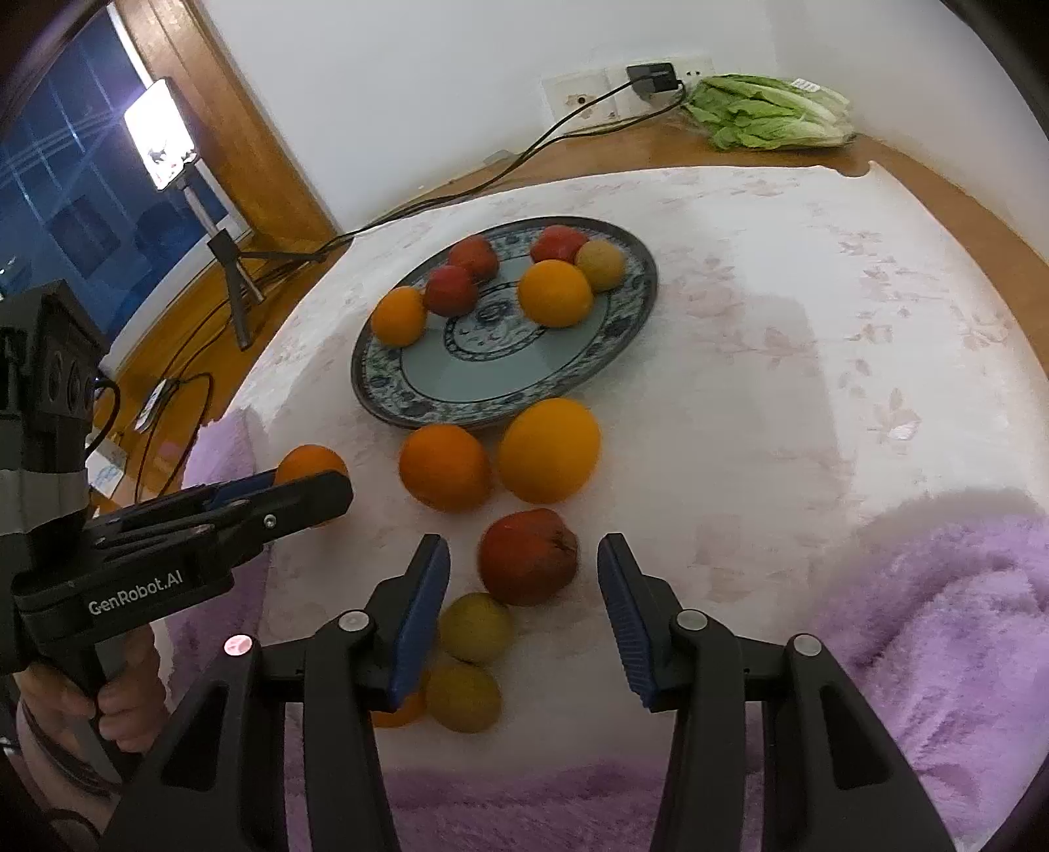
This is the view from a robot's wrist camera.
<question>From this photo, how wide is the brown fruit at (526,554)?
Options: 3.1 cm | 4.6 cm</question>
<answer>3.1 cm</answer>
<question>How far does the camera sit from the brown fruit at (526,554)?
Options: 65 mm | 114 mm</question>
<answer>114 mm</answer>
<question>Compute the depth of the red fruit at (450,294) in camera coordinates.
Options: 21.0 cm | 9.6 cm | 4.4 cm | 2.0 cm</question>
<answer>21.0 cm</answer>
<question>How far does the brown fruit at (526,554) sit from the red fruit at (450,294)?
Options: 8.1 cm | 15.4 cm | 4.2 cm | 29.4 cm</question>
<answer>15.4 cm</answer>
